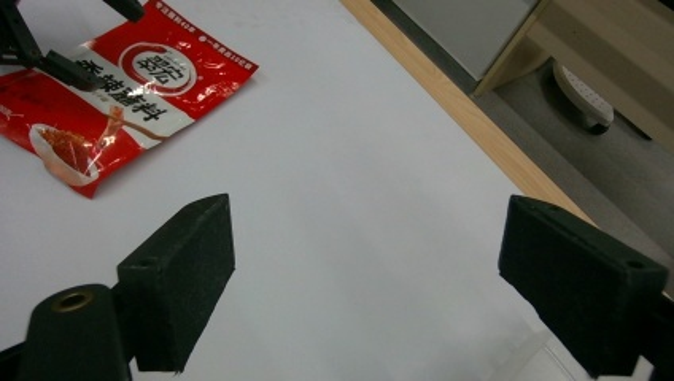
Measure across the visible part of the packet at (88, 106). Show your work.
Physical size ≈ 21.7 cm
Endpoints: (29, 150), (197, 27)
Size in the image = √((197 − 29)² + (150 − 27)²) = 208 px
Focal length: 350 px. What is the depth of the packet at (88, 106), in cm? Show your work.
Distance from the camera = focal length × physical size ÷ size in the image = 350 × 21.7 ÷ 208 = 36.5 cm
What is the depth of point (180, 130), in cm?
34.1
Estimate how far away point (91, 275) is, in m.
0.257
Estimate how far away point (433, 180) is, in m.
0.393
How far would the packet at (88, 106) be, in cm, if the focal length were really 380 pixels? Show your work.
Distance from the camera = focal length × physical size ÷ size in the image = 380 × 21.7 ÷ 208 = 39.6 cm
